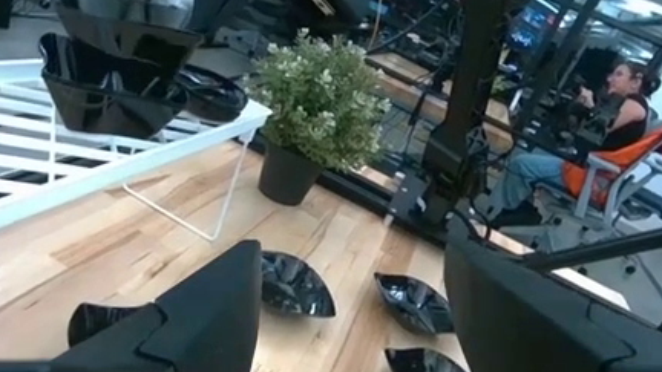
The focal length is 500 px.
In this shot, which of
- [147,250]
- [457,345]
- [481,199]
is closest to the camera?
[147,250]

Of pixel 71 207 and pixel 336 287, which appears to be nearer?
pixel 71 207

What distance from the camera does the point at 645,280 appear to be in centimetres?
340.6

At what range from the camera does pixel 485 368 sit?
9.0cm

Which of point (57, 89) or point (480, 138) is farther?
point (480, 138)

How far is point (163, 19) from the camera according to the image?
0.32 metres

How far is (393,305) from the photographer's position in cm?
53.1

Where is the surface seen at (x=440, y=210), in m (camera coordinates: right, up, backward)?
(0.162, -0.036, -0.746)

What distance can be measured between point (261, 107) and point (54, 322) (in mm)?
246

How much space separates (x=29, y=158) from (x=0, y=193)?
43 millimetres

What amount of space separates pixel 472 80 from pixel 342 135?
6.97 inches

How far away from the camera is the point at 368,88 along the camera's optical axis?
60.1cm

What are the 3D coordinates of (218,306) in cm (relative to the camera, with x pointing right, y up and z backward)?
(-1.7, -1.8, -7.3)

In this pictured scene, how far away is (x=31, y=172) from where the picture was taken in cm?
25.7

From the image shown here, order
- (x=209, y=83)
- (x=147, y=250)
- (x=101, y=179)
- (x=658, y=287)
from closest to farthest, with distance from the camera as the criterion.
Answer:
(x=101, y=179), (x=209, y=83), (x=147, y=250), (x=658, y=287)

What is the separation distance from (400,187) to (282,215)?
0.22 meters

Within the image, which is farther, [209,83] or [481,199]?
[481,199]

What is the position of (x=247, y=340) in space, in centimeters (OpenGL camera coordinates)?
(-1.6, -2.9, -9.2)

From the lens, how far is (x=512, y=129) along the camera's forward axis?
2.32 meters

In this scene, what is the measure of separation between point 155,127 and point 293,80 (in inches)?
10.87

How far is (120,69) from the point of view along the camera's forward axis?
1.038ft

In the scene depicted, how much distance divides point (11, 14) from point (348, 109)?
369.0 centimetres

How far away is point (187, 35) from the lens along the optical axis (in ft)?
1.03
